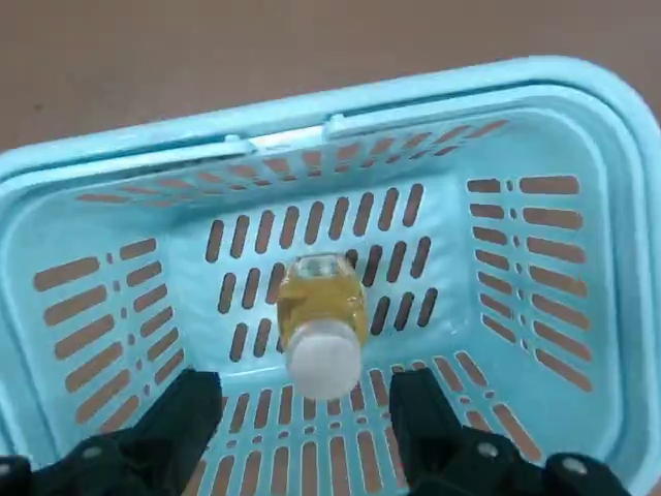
So which is further, the spot at (29, 350) or the spot at (273, 330)? -> The spot at (273, 330)
Which is at less depth: the spot at (1, 225) or the bottle @ (321, 308)? -> The spot at (1, 225)
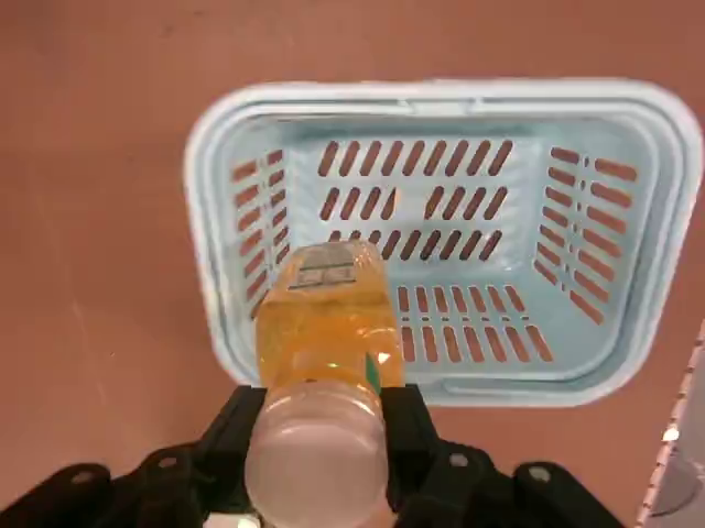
So which is further, the blue basket @ (231, 330) or the spot at (565, 450)? -> The spot at (565, 450)
Which is at less depth: the spot at (286, 77) or the spot at (227, 447)? -> The spot at (227, 447)
